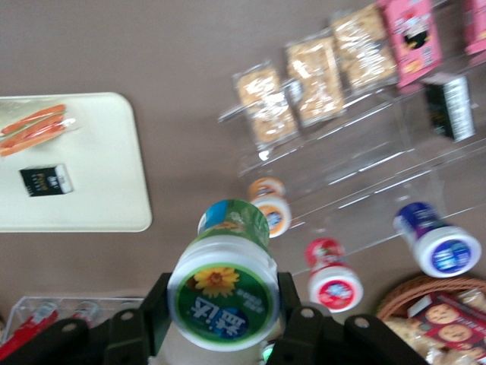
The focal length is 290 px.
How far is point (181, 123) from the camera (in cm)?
50.4
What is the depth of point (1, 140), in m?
0.42
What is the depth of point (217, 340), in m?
0.14
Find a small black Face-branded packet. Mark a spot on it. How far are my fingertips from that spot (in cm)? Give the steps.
Where the fingertips would meet: at (228, 283), depth: about 15.5 cm
Small black Face-branded packet: at (42, 180), depth: about 52.7 cm
Forward = object depth - fingertip depth = 52.7 - 15.5 = 37.2 cm
Right of the fingertips: about -36.0 cm
Down from the fingertips: about -5.8 cm
Total distance = sqrt(forward^2 + right^2 + down^2) = sqrt(37.2^2 + (-36.0)^2 + (-5.8)^2) = 52.1 cm
